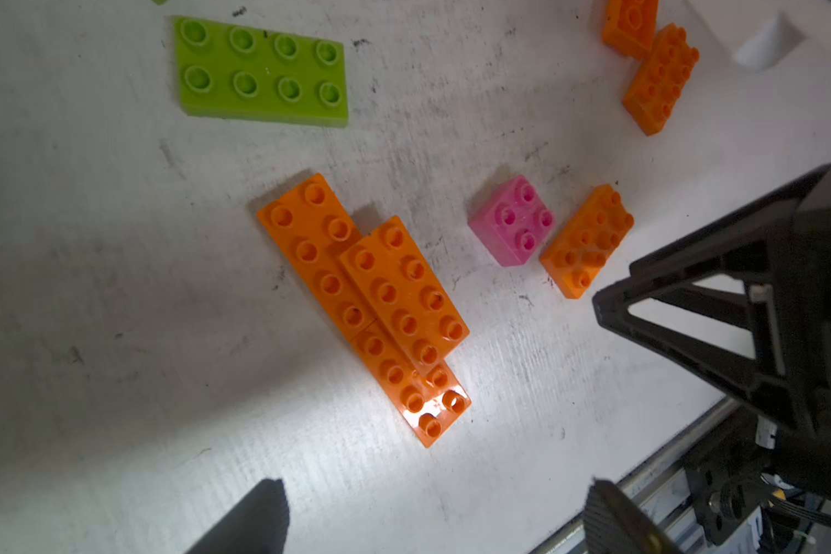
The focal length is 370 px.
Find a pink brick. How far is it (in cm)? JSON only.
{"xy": [513, 221], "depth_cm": 17.9}
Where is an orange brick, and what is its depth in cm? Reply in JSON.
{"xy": [579, 251], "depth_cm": 21.1}
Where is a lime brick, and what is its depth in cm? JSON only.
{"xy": [249, 75], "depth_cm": 14.2}
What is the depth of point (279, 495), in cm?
9.3
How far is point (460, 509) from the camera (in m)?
0.195
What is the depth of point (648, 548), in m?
0.070
